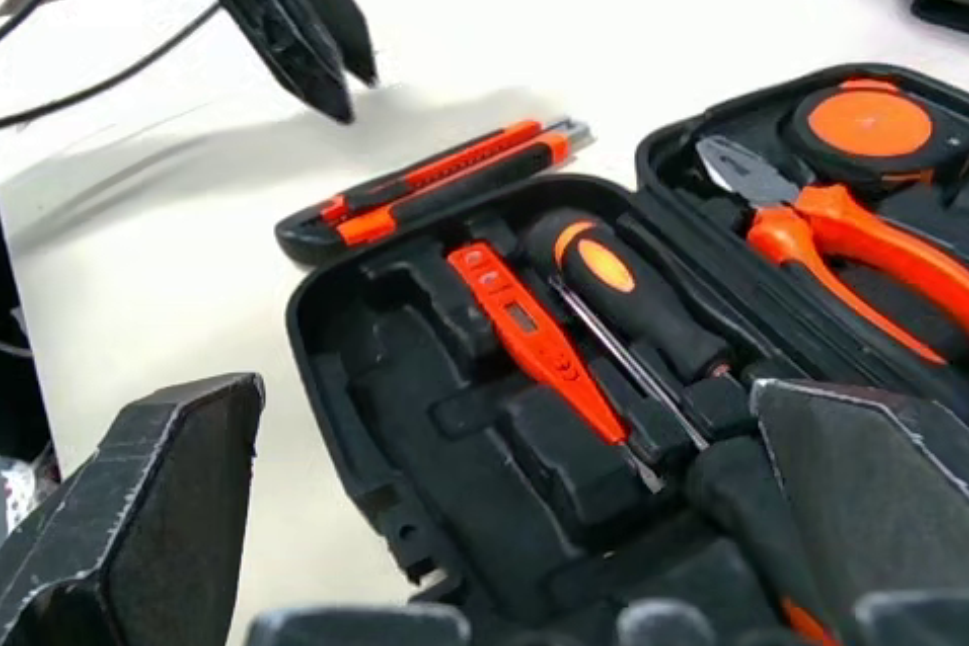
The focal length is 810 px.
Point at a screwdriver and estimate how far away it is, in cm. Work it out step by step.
Pixel: (572, 244)
Edge pixels: (611, 323), (653, 268)
Size in pixels = sqrt((653 - 611)^2 + (323 - 268)^2) = 69 px
Real size: about 2.4 cm
Depth = focal length * real size / size in pixels = 810 * 2.4 / 69 = 28.2 cm
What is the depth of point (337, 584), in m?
0.233
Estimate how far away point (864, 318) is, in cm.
24.4
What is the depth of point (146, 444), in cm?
7.1
